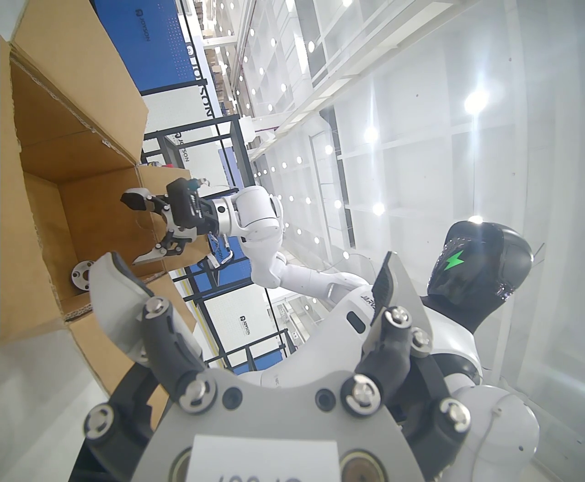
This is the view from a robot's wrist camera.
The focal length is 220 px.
The range from the camera to the spot at [494, 107] is 2.08 meters.
In this image, the depth of the spot at [228, 183] is roughly 3.01 meters.
The range from the camera to the spot at [465, 75] is 2.22 meters.
Of the two, the spot at [456, 198] and the spot at [436, 290], the one nearest the camera is the spot at [436, 290].
The range from the camera to the spot at [60, 89] is 0.21 meters.
The spot at [135, 215] is at a depth of 0.44 meters.
